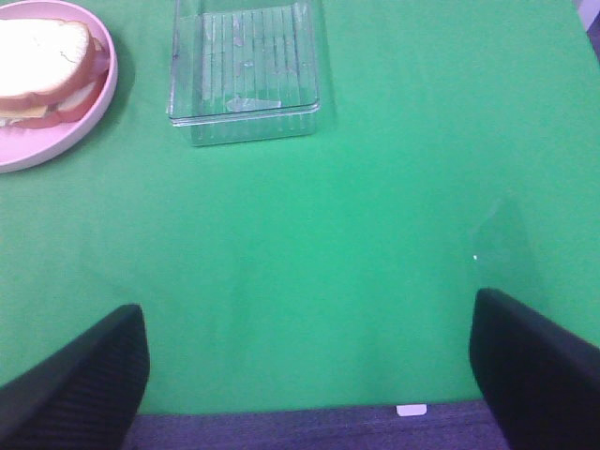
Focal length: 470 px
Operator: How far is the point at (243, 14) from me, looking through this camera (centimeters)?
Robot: About 50.1 cm.
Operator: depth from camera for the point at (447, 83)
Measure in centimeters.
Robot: About 44.8 cm.
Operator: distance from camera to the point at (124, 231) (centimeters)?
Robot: About 40.4 cm.
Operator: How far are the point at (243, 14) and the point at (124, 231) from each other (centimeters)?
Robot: About 26.2 cm.
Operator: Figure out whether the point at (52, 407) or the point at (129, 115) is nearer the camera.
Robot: The point at (52, 407).
